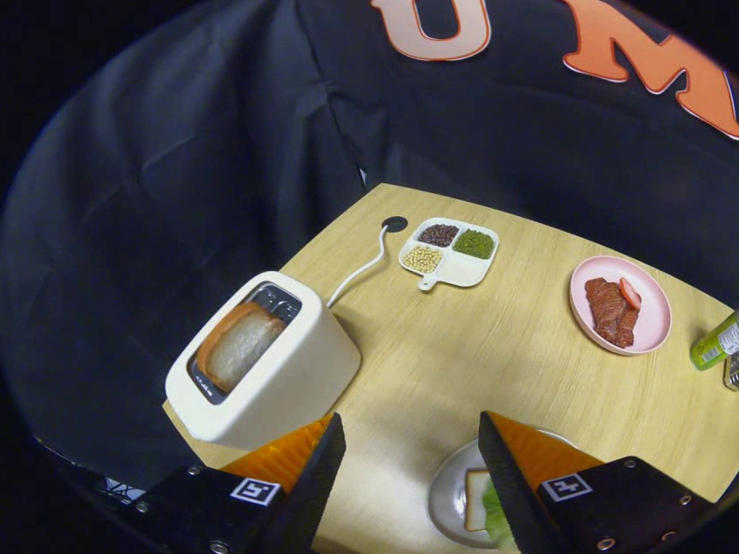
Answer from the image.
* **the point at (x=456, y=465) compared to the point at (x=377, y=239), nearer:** The point at (x=456, y=465).
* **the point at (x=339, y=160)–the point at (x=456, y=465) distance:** 942 mm.
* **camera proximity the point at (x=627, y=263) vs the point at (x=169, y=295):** The point at (x=627, y=263).
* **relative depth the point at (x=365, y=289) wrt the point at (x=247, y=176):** -288 mm.
